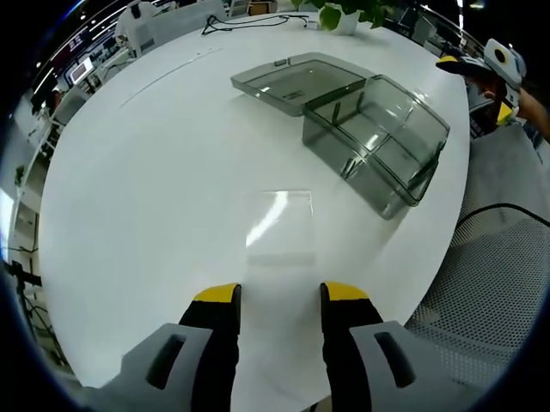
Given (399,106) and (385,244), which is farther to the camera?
(399,106)

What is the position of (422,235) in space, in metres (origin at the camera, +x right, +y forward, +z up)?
(0.136, 0.131, -0.029)

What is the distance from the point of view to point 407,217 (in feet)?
0.46

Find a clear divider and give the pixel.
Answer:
(278, 222)

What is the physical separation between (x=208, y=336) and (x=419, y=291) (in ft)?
0.55

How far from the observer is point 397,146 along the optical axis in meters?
0.17

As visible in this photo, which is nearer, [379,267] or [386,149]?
[379,267]

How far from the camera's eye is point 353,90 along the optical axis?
15.7 cm

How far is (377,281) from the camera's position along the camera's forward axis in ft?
0.39

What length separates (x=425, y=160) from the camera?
16.3 cm

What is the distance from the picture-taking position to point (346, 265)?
4.92 inches

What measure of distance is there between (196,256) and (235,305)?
6.2cm

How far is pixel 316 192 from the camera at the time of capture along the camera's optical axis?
14.8cm

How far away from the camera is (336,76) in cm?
19.0

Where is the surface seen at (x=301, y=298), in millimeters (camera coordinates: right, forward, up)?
(16, 117, -67)

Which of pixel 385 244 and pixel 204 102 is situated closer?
pixel 385 244

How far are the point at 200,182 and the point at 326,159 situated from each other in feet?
0.38

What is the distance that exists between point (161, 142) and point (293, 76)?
0.602ft
